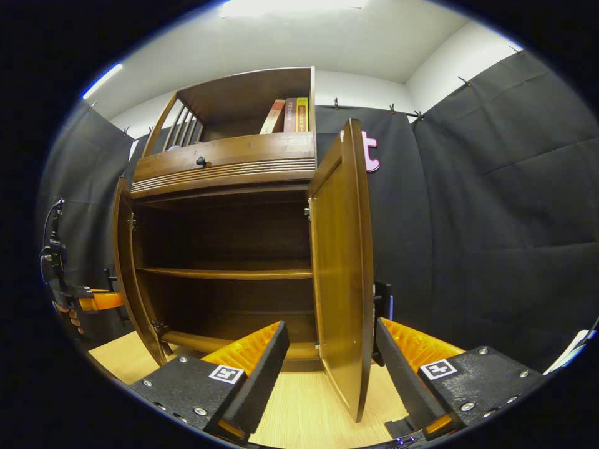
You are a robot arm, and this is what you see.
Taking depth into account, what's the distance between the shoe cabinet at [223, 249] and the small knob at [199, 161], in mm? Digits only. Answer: 498
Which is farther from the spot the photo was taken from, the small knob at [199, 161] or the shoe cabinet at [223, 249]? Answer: shoe cabinet
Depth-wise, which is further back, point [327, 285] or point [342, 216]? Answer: point [327, 285]
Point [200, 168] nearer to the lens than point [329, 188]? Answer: nope
